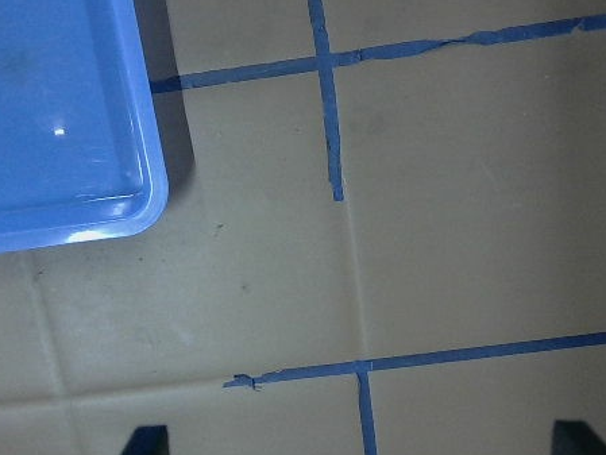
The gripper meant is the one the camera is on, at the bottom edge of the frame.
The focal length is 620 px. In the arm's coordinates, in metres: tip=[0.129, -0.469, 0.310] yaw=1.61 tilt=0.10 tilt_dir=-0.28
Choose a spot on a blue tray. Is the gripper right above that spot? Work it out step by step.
Blue tray: at (18, 142)
Where the gripper would land: (341, 209)
Gap right in the image ≈ -0.237 m
Gap up in the image ≈ 0.053 m
Image right, in the arm's axes = (cos(yaw), sin(yaw)) = (cos(1.61), sin(1.61)) = (-0.039, 0.999)
Image up, in the arm's axes = (-sin(yaw), cos(yaw)) = (-0.999, -0.039)
Move = gap right × image right + gap up × image up = -0.237 × (-0.039, 0.999) + 0.053 × (-0.999, -0.039) = (-0.044, -0.239) m
New position = tip + move = (0.129, -0.469) + (-0.044, -0.239) = (0.085, -0.708) m
Length of the move = √((-0.044)² + (-0.239)²) = 0.243 m
Lined up (within 0.02 m)? 0.243 ≥ 0.02, so no
